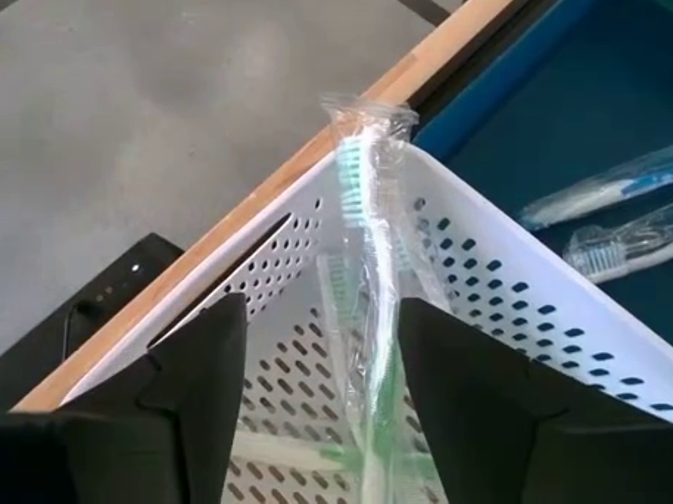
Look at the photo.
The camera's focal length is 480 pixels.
With respect to the gripper, is the white basket at pixel x=526, y=299 located on the left or on the right? Answer in a sentence. I'd say right.
Approach-axis distance from fingertips to the white basket at pixel x=526, y=299, please. Answer in a sentence. It's 0.049 m.
